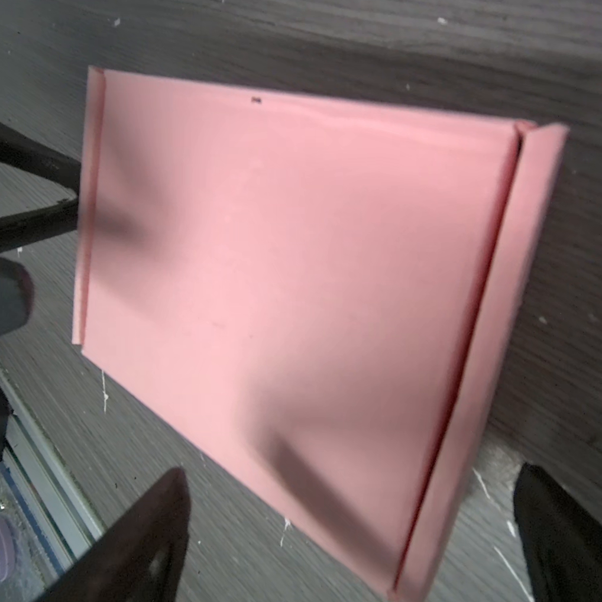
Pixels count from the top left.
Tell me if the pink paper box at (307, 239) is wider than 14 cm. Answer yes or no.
No
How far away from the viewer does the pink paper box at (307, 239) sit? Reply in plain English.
The estimated depth of the pink paper box at (307, 239) from the camera is 9.8 cm.
